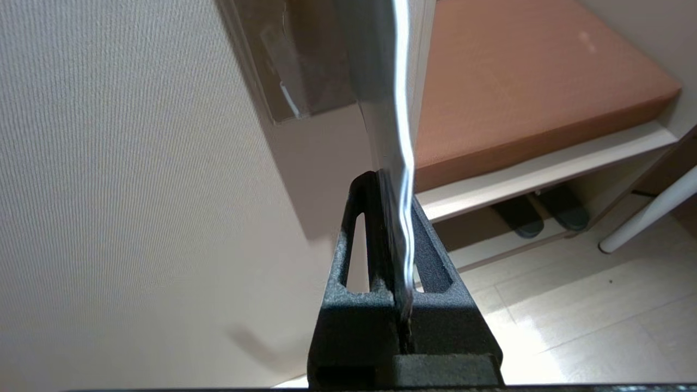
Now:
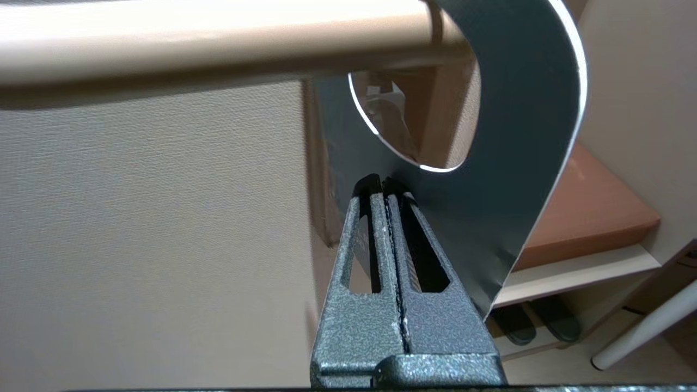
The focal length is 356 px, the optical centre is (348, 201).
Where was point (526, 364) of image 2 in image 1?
[533, 256]
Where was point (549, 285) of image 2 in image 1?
[556, 172]
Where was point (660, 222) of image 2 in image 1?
[681, 92]
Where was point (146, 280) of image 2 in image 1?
[76, 190]
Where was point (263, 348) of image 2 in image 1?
[247, 258]
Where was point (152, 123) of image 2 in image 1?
out of view
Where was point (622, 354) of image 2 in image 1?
[630, 236]
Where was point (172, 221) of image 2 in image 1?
[73, 111]
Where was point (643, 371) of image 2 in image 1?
[649, 249]
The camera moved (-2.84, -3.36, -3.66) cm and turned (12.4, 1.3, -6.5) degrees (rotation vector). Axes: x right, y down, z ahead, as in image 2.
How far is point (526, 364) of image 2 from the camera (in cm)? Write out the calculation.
Same point in image 1: (533, 256)
Lens distortion: small
Corrected for the turn = (533, 256) rotated by (-12.4, -1.3, 6.5) degrees = (522, 360)
Disparity in x = 522 - 526 = -4 px, too small to triangulate
Depth by eye ≈ 102.9 cm
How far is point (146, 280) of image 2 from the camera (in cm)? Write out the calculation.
Same point in image 1: (76, 190)
Lens distortion: small
Corrected for the turn = (76, 190) rotated by (-12.4, -1.3, 6.5) degrees = (60, 236)
Disparity in x = 60 - 146 = -86 px
Pixels from centre = 60 - 348 = -288 px
Depth = (focal length * move right - pixels from centre * move ahead) / disparity = (356 * (-2.84) - (-288) * (-3.66)) / (-86) = (-1011.04 - 1054.08) / (-86) = -2065.12 / (-86) = 24.0 cm
